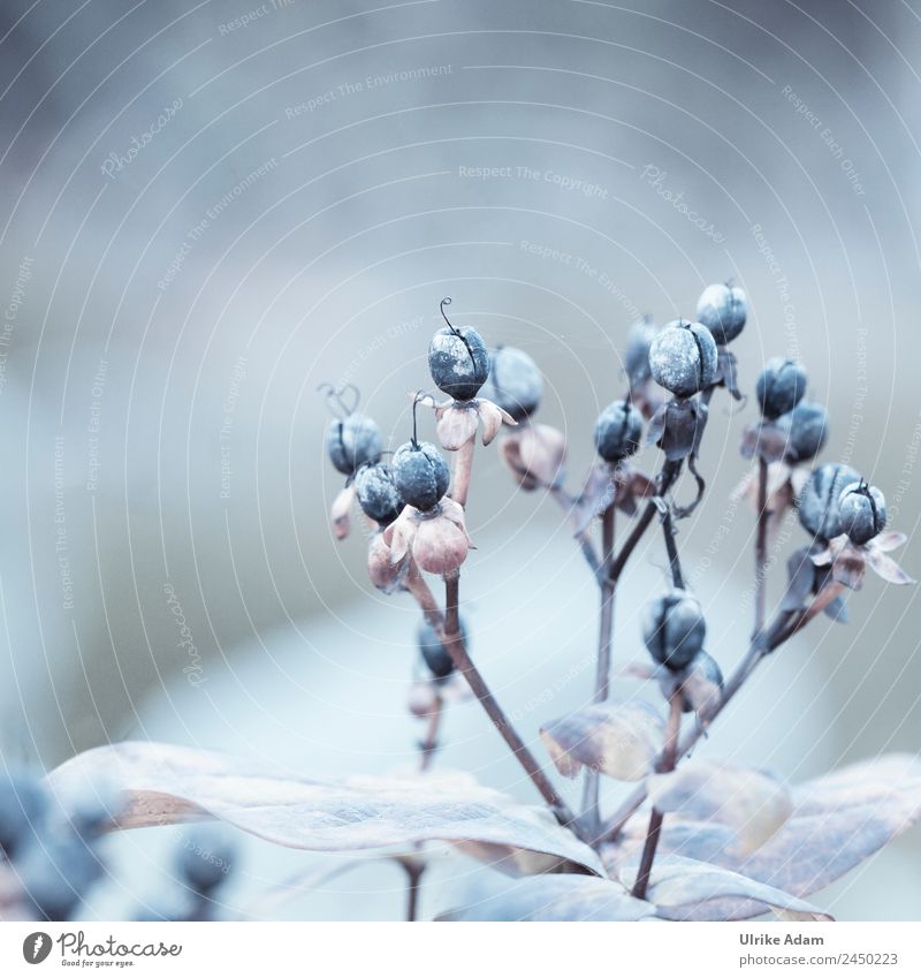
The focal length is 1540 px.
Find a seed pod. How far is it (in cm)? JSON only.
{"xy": [458, 359], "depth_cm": 17.8}
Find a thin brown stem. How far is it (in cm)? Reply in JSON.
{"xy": [601, 658], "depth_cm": 19.7}
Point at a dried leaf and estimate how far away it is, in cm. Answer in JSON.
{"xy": [316, 805], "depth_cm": 19.8}
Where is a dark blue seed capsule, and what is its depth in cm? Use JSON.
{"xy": [58, 874], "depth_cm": 20.7}
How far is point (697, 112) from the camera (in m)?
0.271
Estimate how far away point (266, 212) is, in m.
0.264
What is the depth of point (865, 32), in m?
0.254
